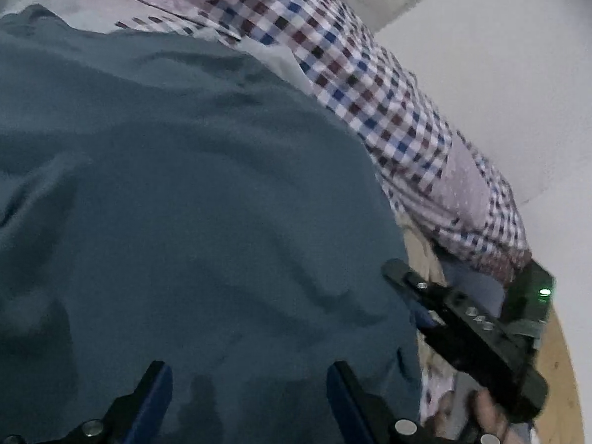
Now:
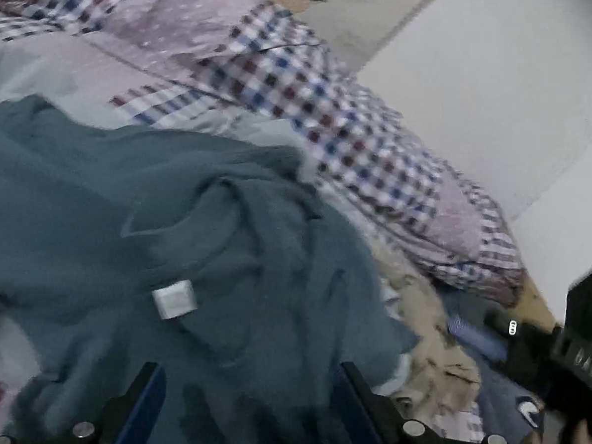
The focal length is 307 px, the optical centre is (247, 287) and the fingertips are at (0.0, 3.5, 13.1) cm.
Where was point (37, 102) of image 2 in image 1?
[35, 9]
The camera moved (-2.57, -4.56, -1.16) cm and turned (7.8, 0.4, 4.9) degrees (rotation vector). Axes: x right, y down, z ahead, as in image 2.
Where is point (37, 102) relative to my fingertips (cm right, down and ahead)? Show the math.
Match in image 1: (35, 9)
Lens distortion: too large to triangulate
Depth by eye ≈ 14.6 cm
Right of the camera ≈ -14.6 cm
Down from the camera ≈ -12.9 cm
From the fingertips = (right, down, depth) − fingertips = (-14.6, -12.9, 14.6) − (0.0, 3.5, 13.1) = (-14.6, -16.4, 1.5) cm
Between the fingers? no
